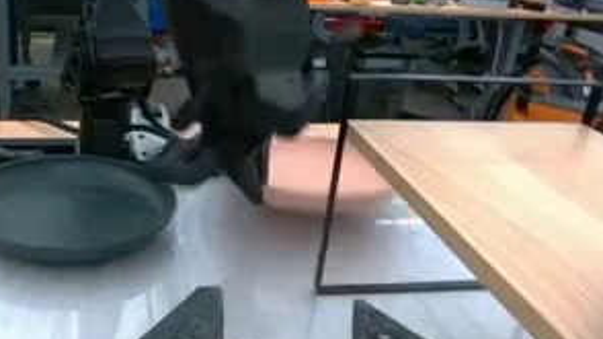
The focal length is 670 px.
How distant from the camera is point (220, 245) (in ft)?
1.881

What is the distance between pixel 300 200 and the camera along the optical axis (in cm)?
63.7

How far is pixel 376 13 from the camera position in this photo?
9.816 feet

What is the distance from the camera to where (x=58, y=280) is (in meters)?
0.490

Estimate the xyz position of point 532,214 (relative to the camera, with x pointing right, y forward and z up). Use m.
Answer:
(0.119, 0.367, -0.024)

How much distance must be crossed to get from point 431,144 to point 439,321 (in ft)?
0.483

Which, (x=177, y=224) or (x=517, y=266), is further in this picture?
(x=177, y=224)

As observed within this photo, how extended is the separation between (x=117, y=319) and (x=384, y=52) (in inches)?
111.24

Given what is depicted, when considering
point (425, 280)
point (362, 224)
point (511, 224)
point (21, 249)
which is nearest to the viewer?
point (511, 224)

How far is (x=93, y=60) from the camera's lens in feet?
2.072

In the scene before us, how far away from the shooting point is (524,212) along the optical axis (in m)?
0.368

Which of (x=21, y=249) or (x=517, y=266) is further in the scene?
(x=21, y=249)

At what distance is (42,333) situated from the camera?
0.431 metres

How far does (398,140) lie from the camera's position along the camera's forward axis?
17.70 inches

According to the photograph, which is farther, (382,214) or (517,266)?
(382,214)

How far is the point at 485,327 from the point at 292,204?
8.19 inches

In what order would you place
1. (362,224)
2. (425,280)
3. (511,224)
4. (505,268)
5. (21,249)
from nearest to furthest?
(505,268), (511,224), (21,249), (425,280), (362,224)

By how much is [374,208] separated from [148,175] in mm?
221

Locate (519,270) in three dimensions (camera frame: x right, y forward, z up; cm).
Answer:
(9.5, 30.8, -4.5)

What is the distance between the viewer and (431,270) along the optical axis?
584 mm

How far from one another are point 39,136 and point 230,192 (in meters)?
0.244

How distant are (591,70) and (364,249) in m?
2.598

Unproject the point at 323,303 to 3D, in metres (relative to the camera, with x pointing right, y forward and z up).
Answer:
(0.015, 0.517, -0.104)
